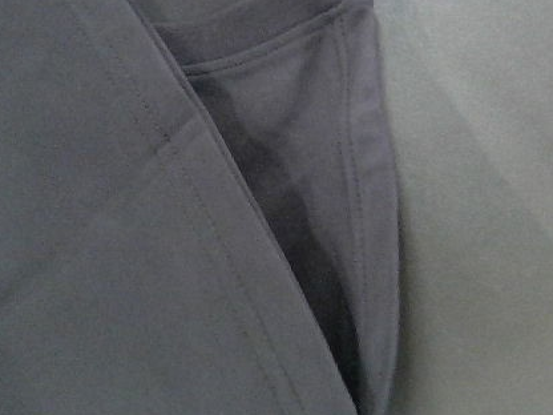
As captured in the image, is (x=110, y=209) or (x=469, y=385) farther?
(x=110, y=209)

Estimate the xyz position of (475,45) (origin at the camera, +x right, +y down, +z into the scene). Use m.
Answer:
(0.065, -0.053, 0.194)

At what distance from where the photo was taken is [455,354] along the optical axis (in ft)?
0.635

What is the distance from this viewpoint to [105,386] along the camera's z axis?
0.717 feet

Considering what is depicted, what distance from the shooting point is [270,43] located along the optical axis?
207 mm

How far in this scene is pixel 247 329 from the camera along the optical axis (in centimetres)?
19.8

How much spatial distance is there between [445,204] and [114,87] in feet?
0.405

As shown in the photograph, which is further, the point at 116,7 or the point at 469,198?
the point at 116,7

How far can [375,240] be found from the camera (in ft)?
0.634

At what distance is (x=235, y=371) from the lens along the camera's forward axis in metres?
0.200

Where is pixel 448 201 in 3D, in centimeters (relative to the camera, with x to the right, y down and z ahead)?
(5.5, -0.2, 19.5)

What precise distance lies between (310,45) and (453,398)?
123 millimetres

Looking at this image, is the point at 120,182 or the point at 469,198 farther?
the point at 120,182

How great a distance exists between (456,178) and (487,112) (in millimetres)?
24

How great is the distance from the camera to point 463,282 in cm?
19.4

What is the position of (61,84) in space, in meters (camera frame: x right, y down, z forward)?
(-0.080, -0.046, 0.231)

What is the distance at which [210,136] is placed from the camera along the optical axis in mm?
209

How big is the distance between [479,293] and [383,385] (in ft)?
0.138

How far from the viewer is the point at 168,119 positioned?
21.5cm

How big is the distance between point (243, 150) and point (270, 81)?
1.00 inches
